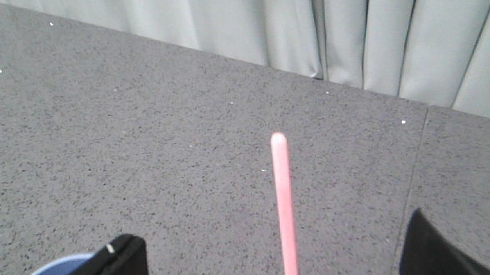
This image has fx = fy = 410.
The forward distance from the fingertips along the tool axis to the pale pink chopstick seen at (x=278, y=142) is 3.4 inches.
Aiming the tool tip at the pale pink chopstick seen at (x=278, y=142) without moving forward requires 0.1 inches to the right and 0.2 inches up.
